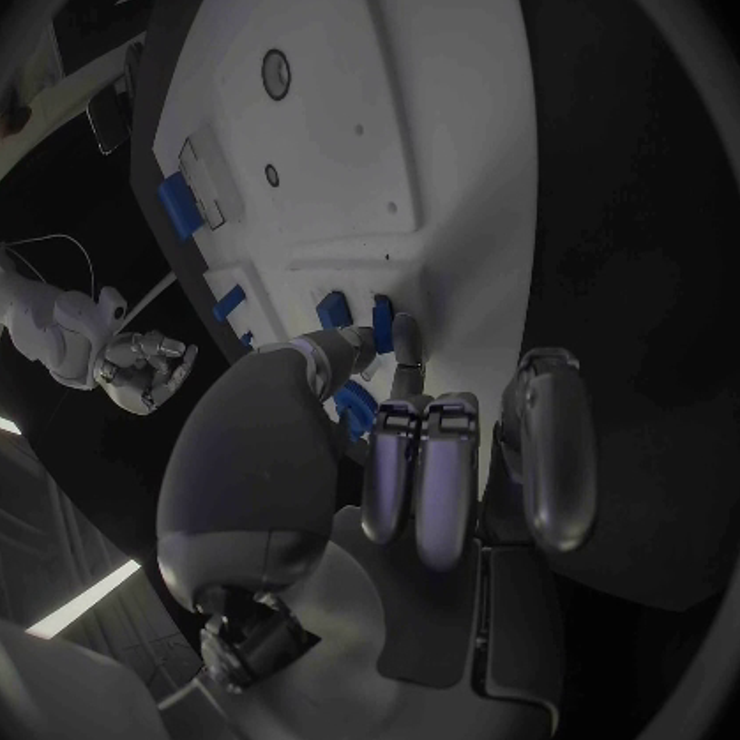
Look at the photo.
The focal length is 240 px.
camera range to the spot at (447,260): 0.10 metres
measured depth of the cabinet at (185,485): not in this picture
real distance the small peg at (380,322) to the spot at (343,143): 0.07 metres
